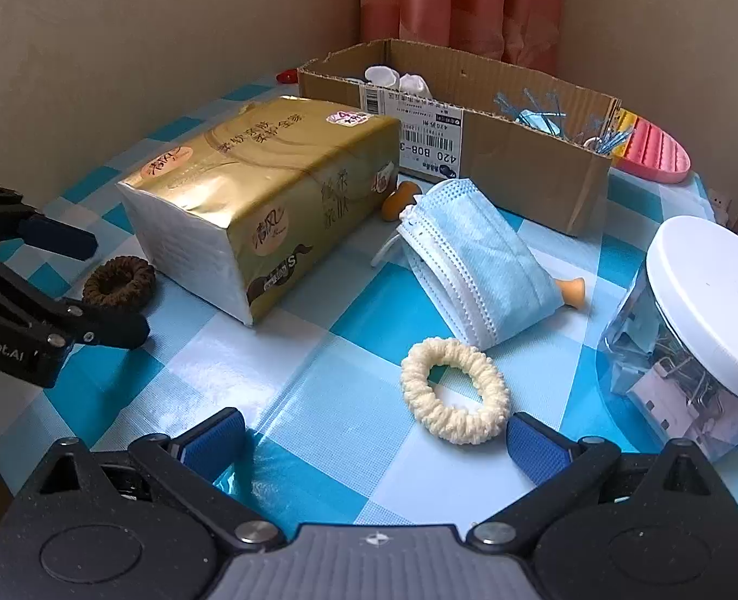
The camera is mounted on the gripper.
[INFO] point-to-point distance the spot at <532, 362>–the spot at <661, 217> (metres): 0.223
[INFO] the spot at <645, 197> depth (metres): 0.296
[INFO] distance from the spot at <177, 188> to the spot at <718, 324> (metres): 0.225
